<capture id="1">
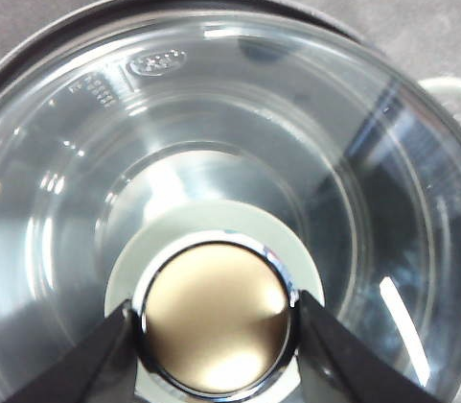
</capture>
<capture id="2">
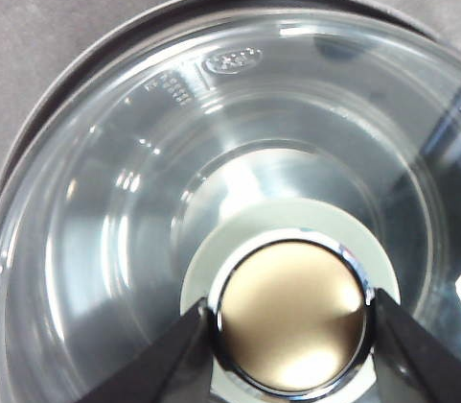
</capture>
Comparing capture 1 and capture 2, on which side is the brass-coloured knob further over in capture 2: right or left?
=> Right
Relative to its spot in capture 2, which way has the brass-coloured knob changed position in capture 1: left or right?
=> Left
